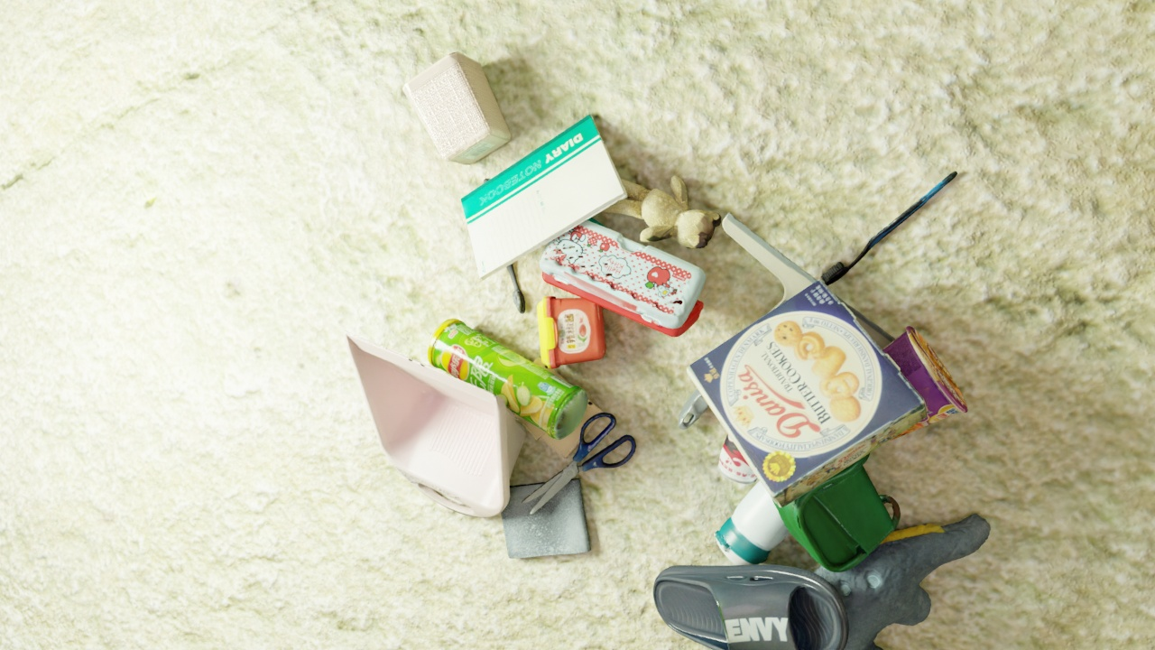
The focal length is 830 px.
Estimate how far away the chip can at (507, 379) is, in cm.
105.6
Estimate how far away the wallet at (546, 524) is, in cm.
110.0
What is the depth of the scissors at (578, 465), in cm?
106.3
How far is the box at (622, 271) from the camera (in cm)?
99.2
